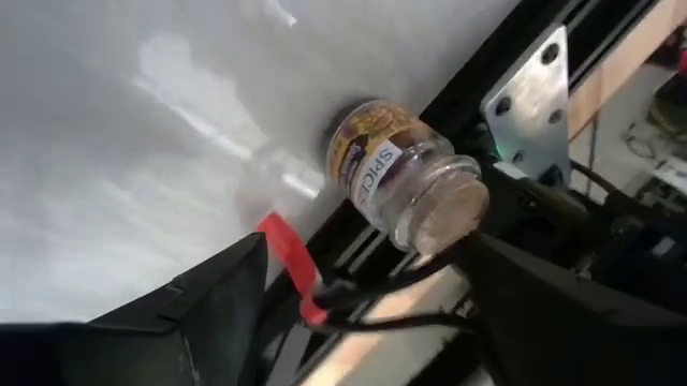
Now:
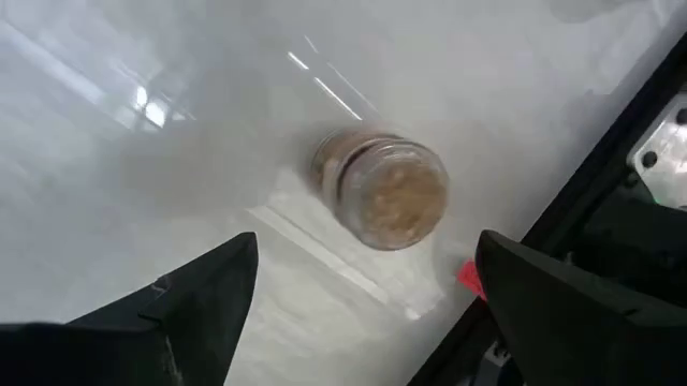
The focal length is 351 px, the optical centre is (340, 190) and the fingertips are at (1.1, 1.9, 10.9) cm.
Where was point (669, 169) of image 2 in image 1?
[520, 115]
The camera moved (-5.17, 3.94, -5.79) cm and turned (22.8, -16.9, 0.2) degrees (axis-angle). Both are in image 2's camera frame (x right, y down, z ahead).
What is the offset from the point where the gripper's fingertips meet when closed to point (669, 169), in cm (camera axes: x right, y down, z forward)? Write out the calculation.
Same point in image 1: (520, 115)
Lens distortion: small
With the camera's turn undone = (520, 115) rotated by (-22.8, 16.9, -0.2) degrees = (678, 256)
Parallax in y = 256 - 169 = 87 px
Pixels from centre = 256 - 190 = 66 px
Depth = (focal length · move down - pixels from centre · move ahead) / parallax = (351 · 3.94 - 66 · (-5.79)) / 87 = (1382.94 - (-382.14)) / 87 = 1765.08 / 87 = 20.3 cm
Right of the camera ≈ 19.3 cm
Down from the camera ≈ -1.2 cm
From the fingertips = (right, down, depth) - fingertips = (19.3, -1.2, 20.3) - (1.1, 1.9, 10.9) = (18.2, -3.1, 9.4) cm
Would the fingertips close on that exact spot? no
